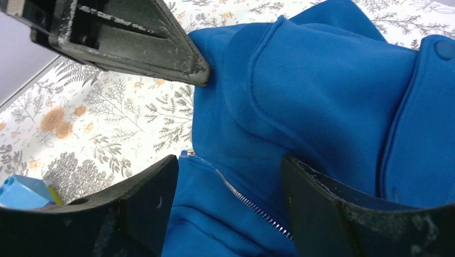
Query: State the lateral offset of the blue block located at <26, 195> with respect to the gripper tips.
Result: Left 25.4 centimeters
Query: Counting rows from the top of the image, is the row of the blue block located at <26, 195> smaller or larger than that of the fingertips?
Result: Larger
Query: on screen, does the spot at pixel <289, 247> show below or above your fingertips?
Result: Below
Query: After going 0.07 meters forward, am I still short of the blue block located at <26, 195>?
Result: No
